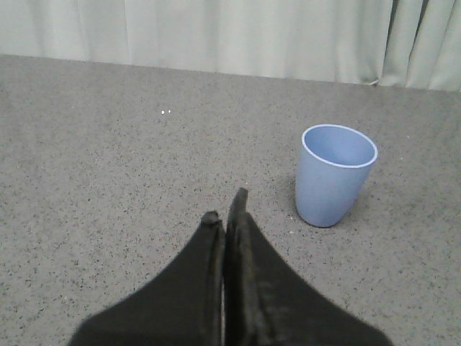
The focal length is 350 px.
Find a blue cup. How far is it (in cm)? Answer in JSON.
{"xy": [332, 175], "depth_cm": 35.6}
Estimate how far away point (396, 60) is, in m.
0.72
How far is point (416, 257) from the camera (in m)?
0.40
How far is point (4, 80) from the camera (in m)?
0.66
